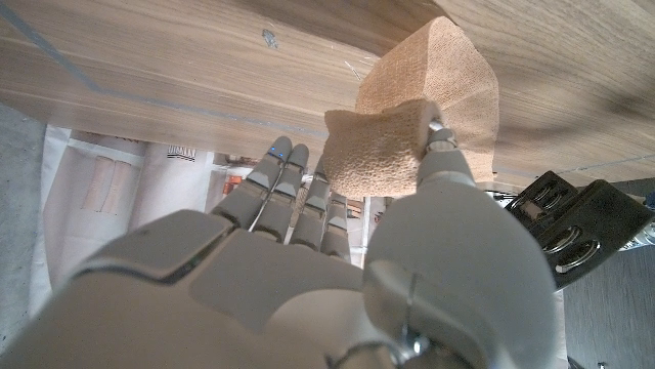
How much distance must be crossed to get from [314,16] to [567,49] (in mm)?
256

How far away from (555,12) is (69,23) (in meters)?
0.47

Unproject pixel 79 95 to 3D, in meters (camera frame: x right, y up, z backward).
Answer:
(-0.436, 0.154, -0.393)

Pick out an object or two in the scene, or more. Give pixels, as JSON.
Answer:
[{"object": "tan adhesive wrap roll", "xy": [377, 154]}]

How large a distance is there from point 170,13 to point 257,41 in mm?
82

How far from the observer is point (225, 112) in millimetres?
411

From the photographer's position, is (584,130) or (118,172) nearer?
(584,130)

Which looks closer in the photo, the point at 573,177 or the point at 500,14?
the point at 500,14

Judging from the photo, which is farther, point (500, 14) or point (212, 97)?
point (212, 97)

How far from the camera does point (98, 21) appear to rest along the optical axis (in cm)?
23.8

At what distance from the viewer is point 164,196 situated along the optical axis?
61.8 cm

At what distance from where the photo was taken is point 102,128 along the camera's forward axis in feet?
1.74

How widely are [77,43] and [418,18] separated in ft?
1.28

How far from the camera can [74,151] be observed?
0.57 metres

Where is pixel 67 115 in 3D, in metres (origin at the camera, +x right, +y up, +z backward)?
(-0.549, 0.147, -0.472)

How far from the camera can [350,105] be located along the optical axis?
14.07 inches

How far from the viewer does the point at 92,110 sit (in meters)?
0.44

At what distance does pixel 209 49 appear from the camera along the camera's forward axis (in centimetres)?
26.6
